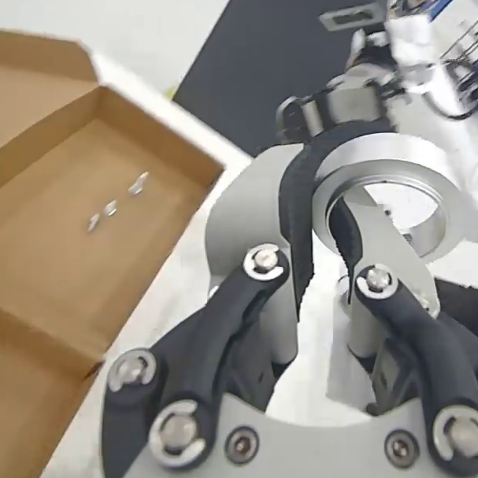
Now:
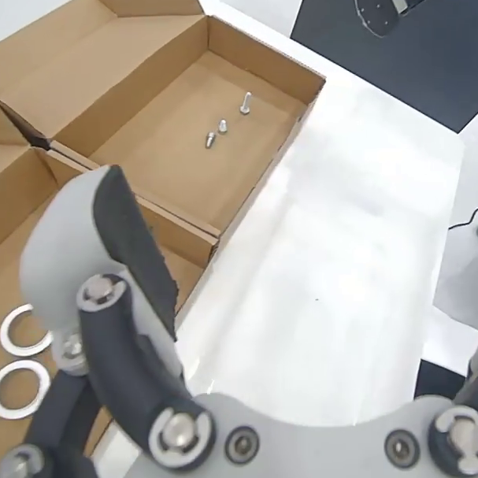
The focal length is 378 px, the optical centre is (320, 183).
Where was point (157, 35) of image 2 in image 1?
[39, 99]
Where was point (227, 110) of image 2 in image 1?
[114, 189]
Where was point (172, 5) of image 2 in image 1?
[61, 66]
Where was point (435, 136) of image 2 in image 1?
hidden
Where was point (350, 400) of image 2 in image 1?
out of view
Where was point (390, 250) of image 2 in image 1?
hidden
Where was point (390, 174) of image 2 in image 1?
hidden
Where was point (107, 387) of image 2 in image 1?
on the gripper
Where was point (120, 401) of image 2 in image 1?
on the gripper
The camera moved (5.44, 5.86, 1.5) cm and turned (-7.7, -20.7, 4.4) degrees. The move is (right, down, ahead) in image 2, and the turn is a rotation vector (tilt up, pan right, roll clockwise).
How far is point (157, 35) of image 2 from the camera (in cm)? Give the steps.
Match in image 1: (39, 99)
Lens distortion: too large to triangulate
Depth by eye: about 55.6 cm
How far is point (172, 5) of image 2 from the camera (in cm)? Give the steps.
Match in image 1: (61, 66)
Lens distortion: too large to triangulate
Depth by eye: about 59.9 cm
